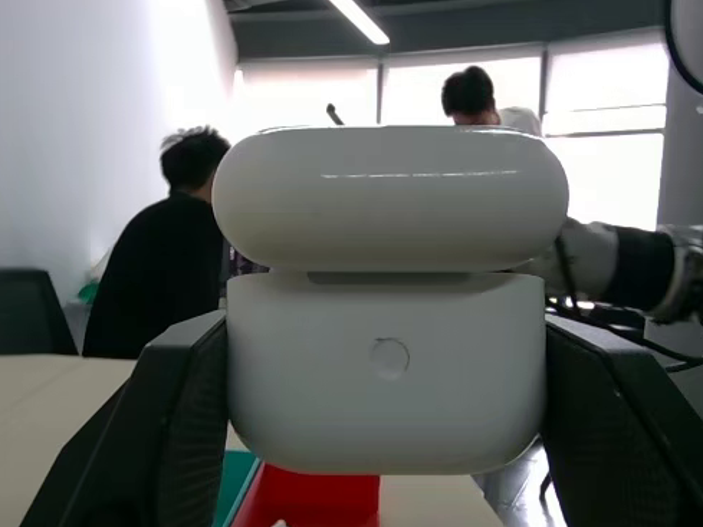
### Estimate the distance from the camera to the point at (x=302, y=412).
around 8.6 centimetres

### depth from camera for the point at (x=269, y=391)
around 8.6 centimetres

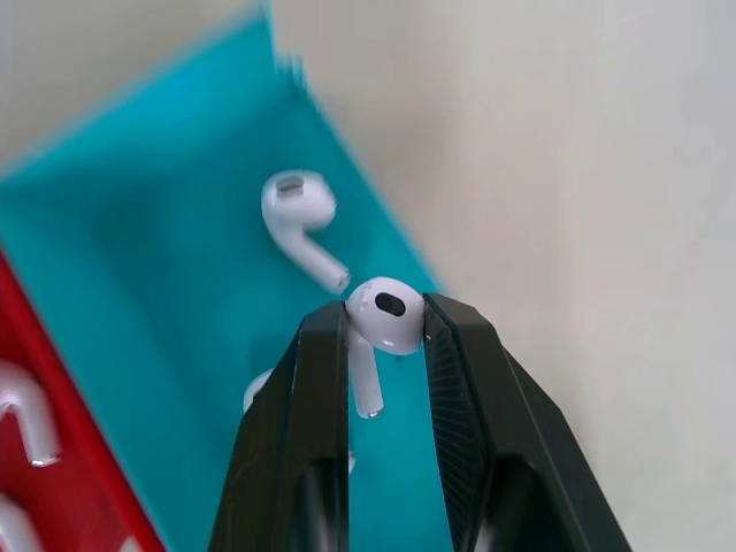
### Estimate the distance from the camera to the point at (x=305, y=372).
around 6.8 centimetres

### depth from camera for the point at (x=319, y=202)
around 14.7 centimetres

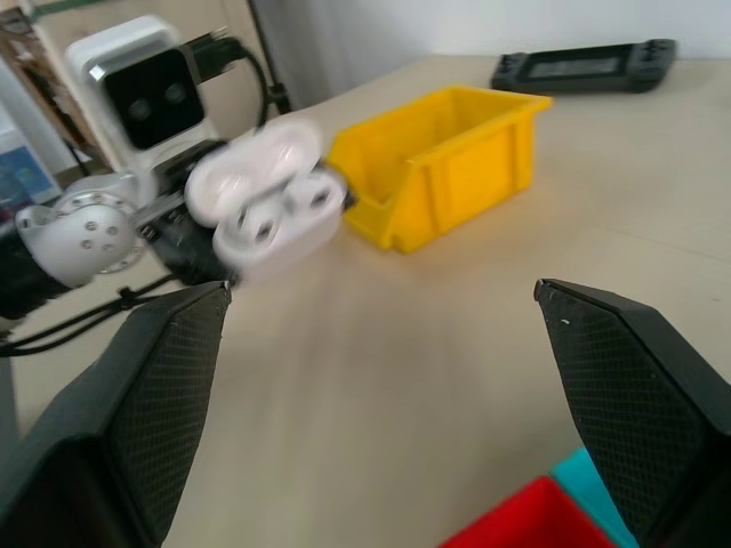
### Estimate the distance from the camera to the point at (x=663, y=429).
around 6.2 centimetres

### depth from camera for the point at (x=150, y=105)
around 20.4 centimetres

